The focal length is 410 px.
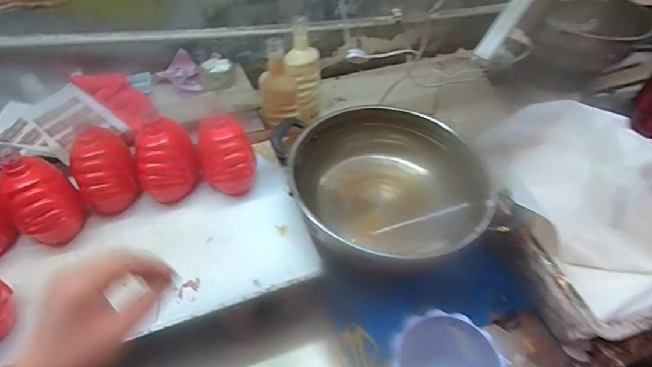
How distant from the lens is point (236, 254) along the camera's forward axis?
647 mm

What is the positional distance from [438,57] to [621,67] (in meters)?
0.556

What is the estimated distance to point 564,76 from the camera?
1.070 meters

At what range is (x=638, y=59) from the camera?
127.7 centimetres

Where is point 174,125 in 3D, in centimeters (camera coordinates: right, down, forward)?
(-24.9, -9.5, 67.6)

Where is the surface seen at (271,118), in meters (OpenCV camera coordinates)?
(-0.113, -0.135, 0.853)

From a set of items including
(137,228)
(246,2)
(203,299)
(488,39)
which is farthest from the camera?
(246,2)

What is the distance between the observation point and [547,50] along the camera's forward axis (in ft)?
3.509

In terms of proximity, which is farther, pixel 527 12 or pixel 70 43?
pixel 527 12

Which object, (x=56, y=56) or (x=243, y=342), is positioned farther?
(x=56, y=56)

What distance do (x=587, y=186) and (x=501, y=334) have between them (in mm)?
333

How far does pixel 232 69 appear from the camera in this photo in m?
0.953

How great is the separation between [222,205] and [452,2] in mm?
905

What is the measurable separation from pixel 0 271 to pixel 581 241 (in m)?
1.011

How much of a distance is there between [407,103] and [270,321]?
2.239 feet

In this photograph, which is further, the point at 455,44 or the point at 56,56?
the point at 455,44

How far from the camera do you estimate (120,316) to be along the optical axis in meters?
0.322

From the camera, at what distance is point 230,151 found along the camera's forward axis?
665 millimetres

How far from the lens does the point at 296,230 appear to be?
0.684 metres

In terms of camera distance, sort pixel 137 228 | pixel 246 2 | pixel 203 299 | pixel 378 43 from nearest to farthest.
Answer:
pixel 203 299
pixel 137 228
pixel 246 2
pixel 378 43

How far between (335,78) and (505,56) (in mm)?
519

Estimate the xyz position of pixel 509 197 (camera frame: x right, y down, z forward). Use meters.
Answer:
(0.300, 0.022, 0.673)

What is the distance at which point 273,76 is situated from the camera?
81.9 centimetres
